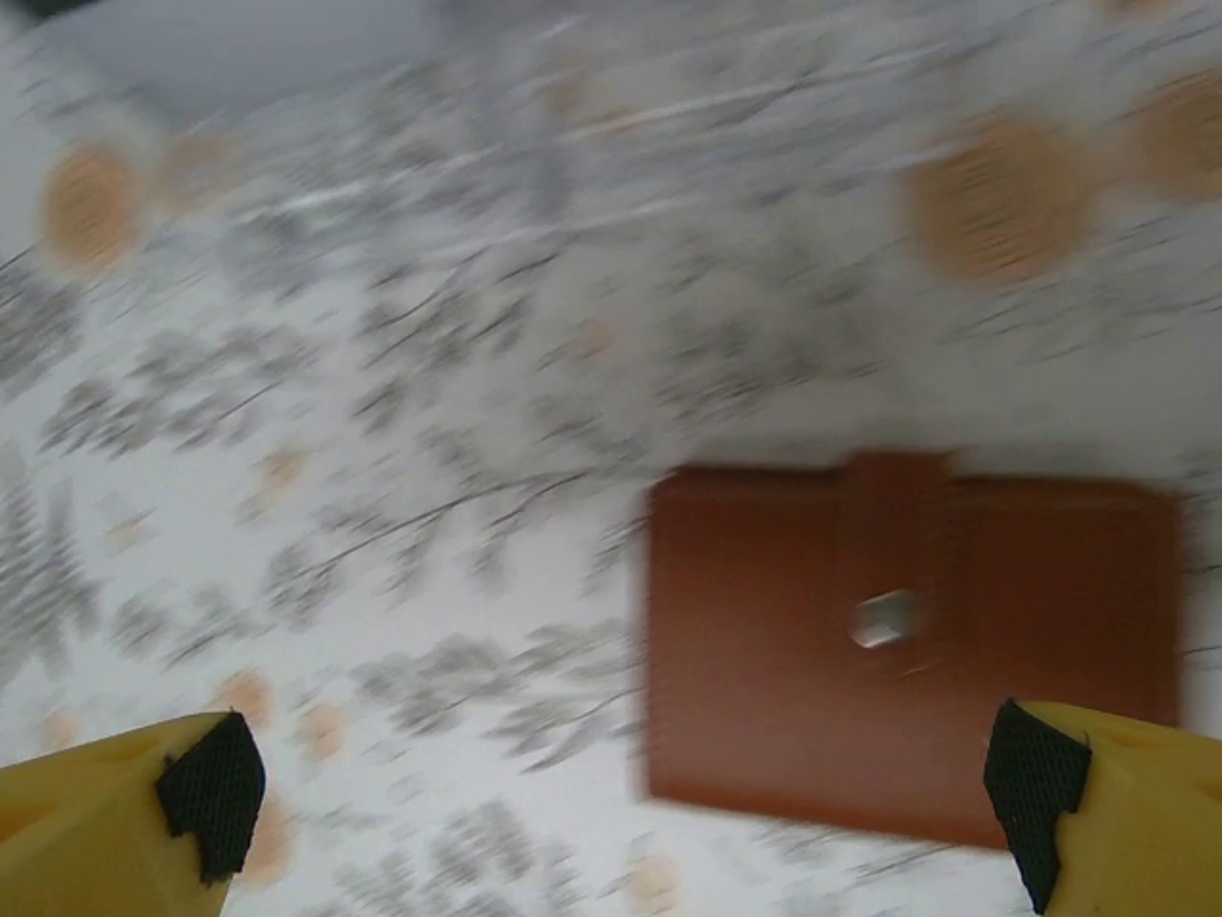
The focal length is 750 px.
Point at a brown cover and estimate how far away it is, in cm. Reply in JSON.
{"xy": [1041, 581], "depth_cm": 14.2}
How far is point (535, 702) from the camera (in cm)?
19.0
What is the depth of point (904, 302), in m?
0.17
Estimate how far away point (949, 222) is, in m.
0.16
